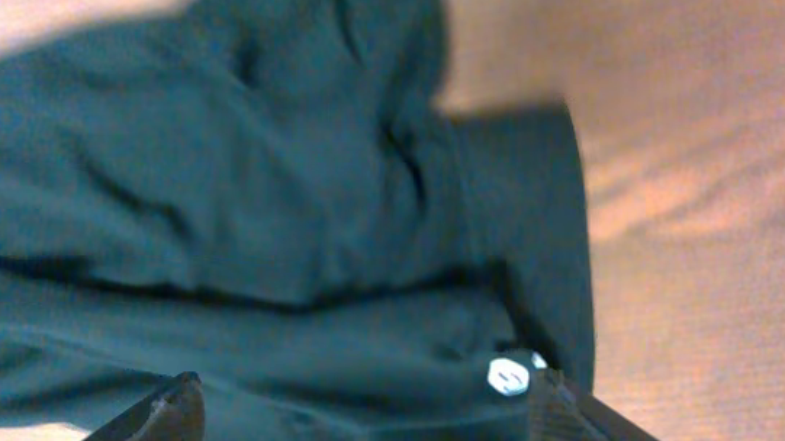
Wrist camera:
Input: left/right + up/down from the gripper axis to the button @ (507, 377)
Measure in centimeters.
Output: 7.8 centimeters to the right, then 10.7 centimeters down
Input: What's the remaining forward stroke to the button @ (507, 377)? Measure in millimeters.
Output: roughly 131 millimeters
